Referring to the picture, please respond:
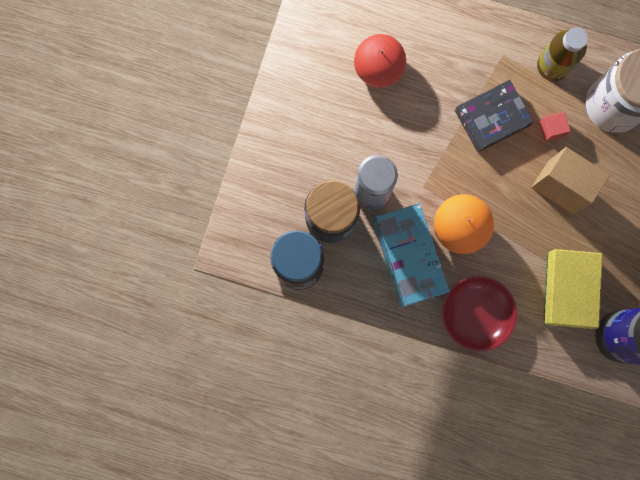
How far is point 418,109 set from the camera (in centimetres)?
126.3

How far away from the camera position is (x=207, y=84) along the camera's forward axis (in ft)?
7.001

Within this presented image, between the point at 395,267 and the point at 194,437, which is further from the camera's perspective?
the point at 194,437

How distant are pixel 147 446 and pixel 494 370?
85.3cm

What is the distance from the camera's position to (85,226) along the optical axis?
2.090 meters

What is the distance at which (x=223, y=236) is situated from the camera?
124.0 cm

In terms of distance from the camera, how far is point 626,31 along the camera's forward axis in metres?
2.151

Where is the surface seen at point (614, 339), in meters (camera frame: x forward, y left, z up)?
(1.142, -0.397, -0.134)

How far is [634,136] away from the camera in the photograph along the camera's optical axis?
125.7 cm

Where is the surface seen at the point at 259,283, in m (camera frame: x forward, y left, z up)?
(1.232, 0.088, -0.063)

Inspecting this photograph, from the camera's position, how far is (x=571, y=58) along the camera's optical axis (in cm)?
118.0

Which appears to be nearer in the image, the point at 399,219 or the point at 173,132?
the point at 399,219

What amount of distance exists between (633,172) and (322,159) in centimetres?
45.9

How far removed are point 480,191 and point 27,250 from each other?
50.10 inches

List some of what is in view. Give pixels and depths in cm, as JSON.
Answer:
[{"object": "bowl", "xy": [479, 313], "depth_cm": 122.2}, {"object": "jar", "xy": [331, 211], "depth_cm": 114.1}]

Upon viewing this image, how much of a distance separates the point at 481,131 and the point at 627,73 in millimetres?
212

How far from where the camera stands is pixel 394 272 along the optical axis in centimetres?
116.7

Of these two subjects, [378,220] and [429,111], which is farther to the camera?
[429,111]
